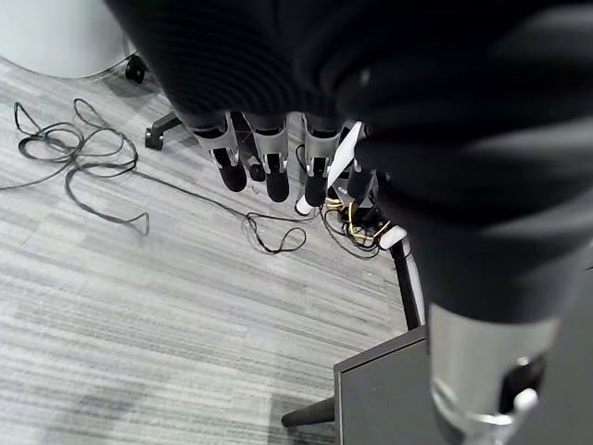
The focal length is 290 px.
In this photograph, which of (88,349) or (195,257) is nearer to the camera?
(88,349)

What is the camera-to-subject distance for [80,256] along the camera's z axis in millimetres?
533

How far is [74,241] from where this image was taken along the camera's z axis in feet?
1.781

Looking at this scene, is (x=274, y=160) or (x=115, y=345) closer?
(x=274, y=160)

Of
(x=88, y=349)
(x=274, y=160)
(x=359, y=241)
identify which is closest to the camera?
(x=274, y=160)

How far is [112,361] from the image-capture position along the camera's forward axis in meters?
0.469

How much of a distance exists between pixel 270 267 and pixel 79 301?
15.46 inches

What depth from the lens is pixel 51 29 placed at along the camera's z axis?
0.717 m

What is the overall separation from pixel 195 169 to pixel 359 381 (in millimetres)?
686

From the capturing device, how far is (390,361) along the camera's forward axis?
0.352m

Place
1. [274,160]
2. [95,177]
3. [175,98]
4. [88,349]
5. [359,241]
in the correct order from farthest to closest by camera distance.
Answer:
1. [359,241]
2. [95,177]
3. [88,349]
4. [274,160]
5. [175,98]

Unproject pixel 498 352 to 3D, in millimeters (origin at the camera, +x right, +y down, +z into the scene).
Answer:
(43, 25, 65)

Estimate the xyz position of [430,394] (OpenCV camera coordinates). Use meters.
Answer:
(0.127, 0.155, 0.291)

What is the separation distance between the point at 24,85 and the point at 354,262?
38.21 inches

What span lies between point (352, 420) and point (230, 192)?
0.647 m

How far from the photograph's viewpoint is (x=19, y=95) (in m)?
0.651

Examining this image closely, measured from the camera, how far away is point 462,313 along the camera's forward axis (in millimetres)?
65

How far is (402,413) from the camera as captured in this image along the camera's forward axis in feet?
1.006

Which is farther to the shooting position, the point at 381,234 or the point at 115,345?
the point at 381,234

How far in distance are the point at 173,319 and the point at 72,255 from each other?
215mm

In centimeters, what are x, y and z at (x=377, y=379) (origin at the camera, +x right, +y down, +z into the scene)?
(9.1, 17.2, 35.7)

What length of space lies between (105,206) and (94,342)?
11.36 inches

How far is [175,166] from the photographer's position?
776 mm
